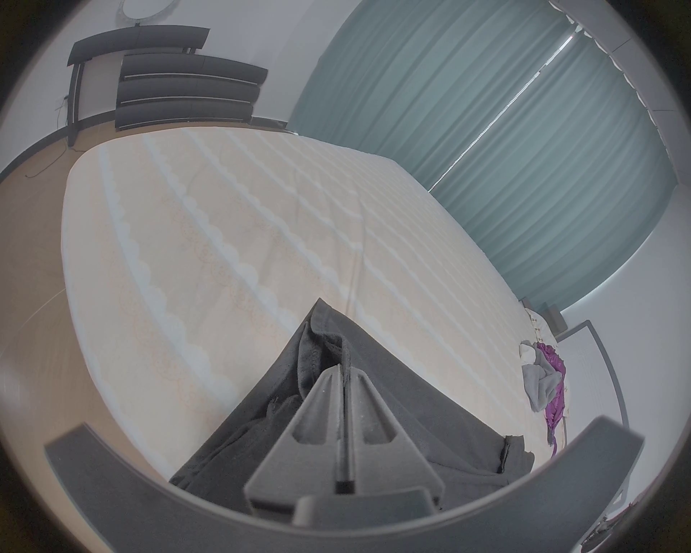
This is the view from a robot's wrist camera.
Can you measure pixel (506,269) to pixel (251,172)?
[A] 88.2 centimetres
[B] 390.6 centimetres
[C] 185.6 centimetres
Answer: [C]
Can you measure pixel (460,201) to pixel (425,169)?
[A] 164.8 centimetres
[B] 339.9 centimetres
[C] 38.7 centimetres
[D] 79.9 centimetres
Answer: [C]
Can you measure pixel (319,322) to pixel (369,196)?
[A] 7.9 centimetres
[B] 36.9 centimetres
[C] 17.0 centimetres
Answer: [B]
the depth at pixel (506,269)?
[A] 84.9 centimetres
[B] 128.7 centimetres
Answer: [B]
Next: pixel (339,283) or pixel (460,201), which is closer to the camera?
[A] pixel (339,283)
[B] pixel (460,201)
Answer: [A]
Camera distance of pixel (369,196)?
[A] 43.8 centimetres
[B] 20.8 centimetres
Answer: [A]
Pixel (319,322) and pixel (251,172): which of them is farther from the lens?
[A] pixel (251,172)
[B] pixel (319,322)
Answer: [A]
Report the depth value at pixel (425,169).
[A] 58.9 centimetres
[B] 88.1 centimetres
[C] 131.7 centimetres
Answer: [C]
